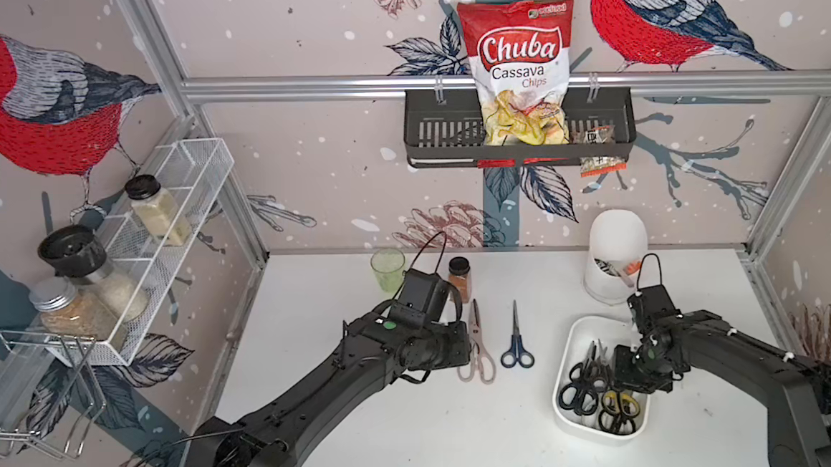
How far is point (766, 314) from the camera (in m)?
1.12
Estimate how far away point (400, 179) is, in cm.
115.0
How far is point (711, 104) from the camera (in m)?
1.02
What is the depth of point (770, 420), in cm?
53.3
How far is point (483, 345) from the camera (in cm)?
106.1
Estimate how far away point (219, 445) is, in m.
0.45
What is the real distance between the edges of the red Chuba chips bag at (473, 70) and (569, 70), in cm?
15.6
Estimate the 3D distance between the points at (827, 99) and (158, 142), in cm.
121.6
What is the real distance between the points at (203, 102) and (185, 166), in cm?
13.9
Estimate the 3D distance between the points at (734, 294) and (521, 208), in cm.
51.4
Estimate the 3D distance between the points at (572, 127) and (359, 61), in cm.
40.4
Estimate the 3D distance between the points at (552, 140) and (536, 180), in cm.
26.3
